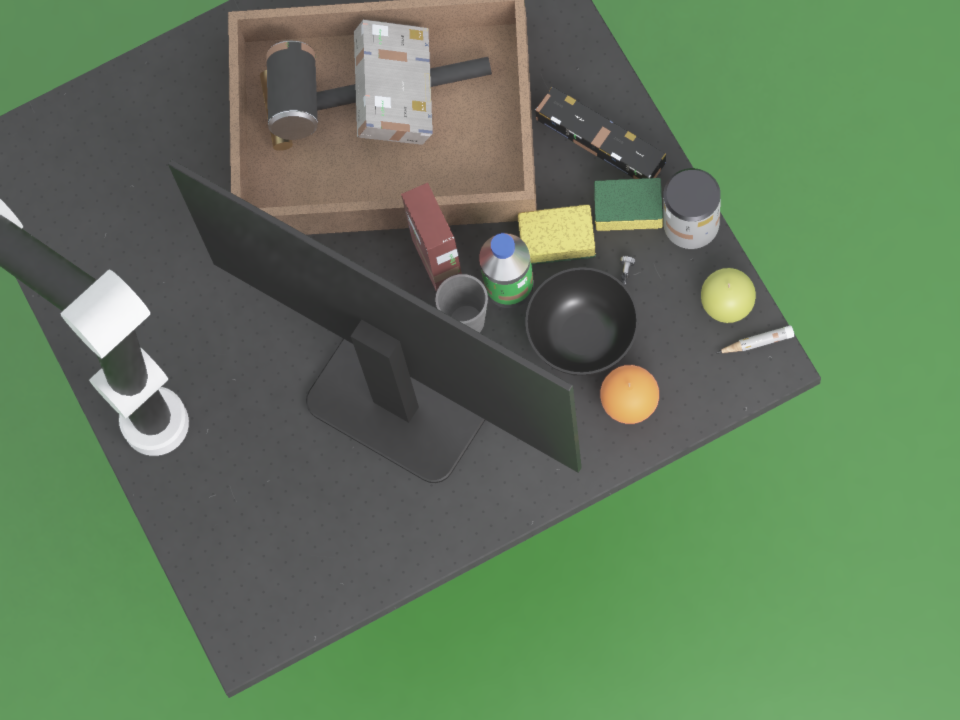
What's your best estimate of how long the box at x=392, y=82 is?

around 16 cm

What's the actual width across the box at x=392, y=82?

around 10 cm

